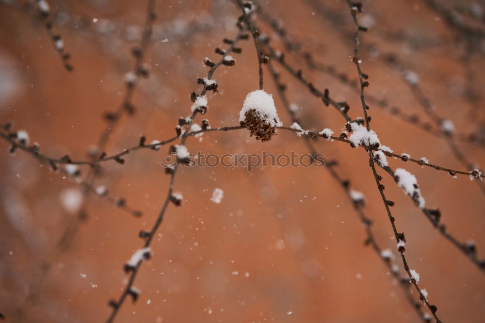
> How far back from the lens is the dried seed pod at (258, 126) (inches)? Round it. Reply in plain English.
The depth of the dried seed pod at (258, 126) is 9 in.
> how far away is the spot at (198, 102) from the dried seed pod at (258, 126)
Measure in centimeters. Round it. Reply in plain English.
The spot at (198, 102) lies at a distance from the dried seed pod at (258, 126) of about 4 cm.
